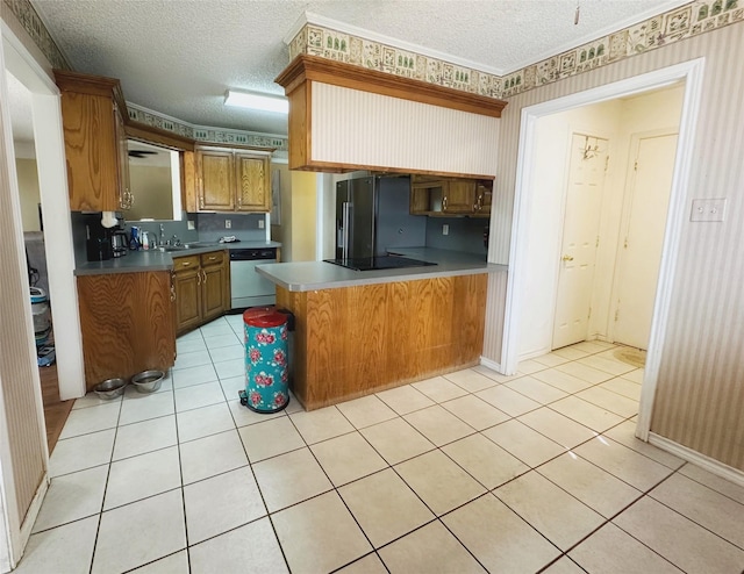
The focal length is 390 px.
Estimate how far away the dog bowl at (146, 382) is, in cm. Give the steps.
Opposite edges: (131, 383), (165, 374)
True size ≈ 25.5 cm
Size in pixels = √((165 − 131)² + (383 − 374)²) = 35 px
Depth = focal length × true size ÷ size in pixels = 390 × 25.5 ÷ 35 = 284.1 cm
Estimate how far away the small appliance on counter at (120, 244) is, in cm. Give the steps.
Opposite edges: (117, 229), (120, 256)
True size ≈ 24.6 cm
Size in pixels = √((120 − 117)² + (256 − 229)²) = 27 px
Depth = focal length × true size ÷ size in pixels = 390 × 24.6 ÷ 27 = 355.3 cm
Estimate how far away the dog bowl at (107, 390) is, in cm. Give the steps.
Opposite edges: (94, 392), (125, 384)
True size ≈ 23.4 cm
Size in pixels = √((125 − 94)² + (392 − 384)²) = 32 px
Depth = focal length × true size ÷ size in pixels = 390 × 23.4 ÷ 32 = 285.2 cm
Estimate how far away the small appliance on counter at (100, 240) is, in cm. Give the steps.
Opposite edges: (97, 213), (99, 261)
True size ≈ 38.1 cm
Size in pixels = √((99 − 97)² + (261 − 213)²) = 48 px
Depth = focal length × true size ÷ size in pixels = 390 × 38.1 ÷ 48 = 309.6 cm
